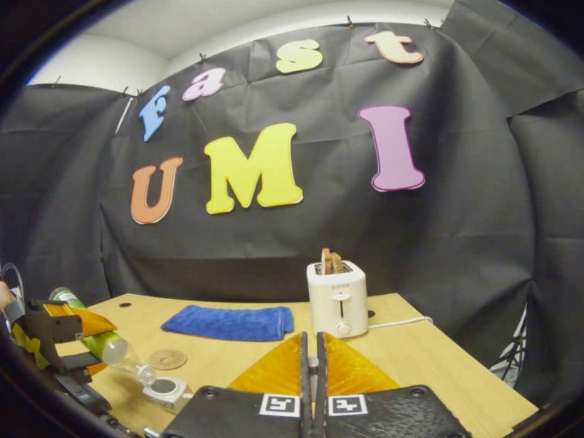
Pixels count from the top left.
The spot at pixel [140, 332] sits 45.4 centimetres from the camera.
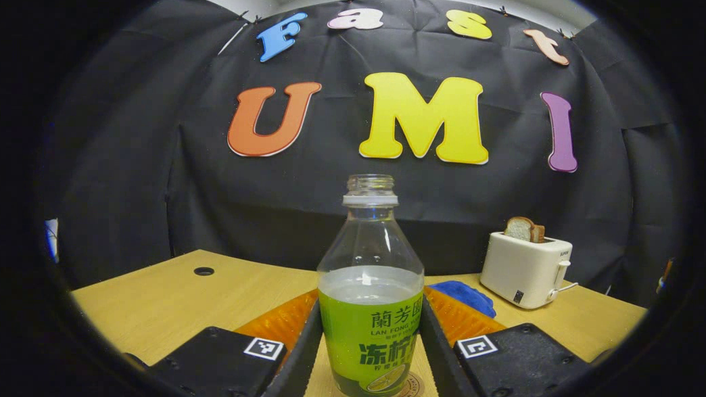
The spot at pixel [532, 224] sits 32.6 centimetres from the camera.
